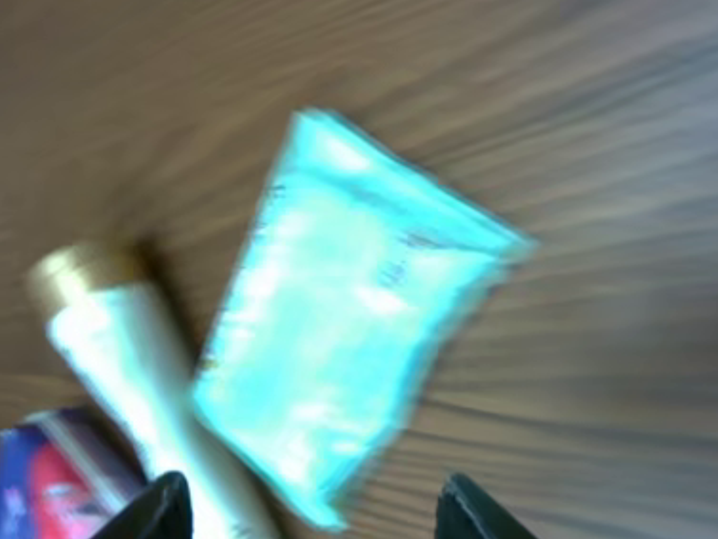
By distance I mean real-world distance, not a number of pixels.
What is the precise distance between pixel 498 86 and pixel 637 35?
0.132 ft

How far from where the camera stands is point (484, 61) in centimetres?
20.0

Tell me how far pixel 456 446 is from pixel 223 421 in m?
0.091

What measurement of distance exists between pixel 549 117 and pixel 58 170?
10.77 inches

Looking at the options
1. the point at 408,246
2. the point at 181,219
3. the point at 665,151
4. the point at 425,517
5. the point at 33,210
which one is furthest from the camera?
the point at 33,210

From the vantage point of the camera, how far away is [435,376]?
0.219 m

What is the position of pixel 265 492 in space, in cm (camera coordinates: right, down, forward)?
(-4.1, 9.8, 26.6)

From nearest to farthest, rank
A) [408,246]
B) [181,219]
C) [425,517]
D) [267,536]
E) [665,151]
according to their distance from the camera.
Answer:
[665,151] < [408,246] < [425,517] < [267,536] < [181,219]

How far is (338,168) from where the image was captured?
0.216 metres

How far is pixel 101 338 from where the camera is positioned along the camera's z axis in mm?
254

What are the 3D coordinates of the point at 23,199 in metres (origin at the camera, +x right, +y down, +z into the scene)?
(-0.207, -0.043, 0.365)

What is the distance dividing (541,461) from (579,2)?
13.9 cm

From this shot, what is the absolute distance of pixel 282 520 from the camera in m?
0.265

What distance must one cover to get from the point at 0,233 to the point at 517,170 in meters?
0.338

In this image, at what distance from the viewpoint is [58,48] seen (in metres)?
0.330

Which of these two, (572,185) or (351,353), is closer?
(572,185)

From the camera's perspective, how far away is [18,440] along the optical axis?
30.1 cm

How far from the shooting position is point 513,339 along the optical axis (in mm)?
203

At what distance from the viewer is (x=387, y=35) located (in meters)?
0.219

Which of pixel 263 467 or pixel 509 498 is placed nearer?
pixel 509 498

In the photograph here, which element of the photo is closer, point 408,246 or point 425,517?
point 408,246

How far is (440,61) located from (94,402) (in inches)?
10.40

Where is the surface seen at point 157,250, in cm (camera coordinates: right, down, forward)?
(-10.0, -0.9, 29.8)
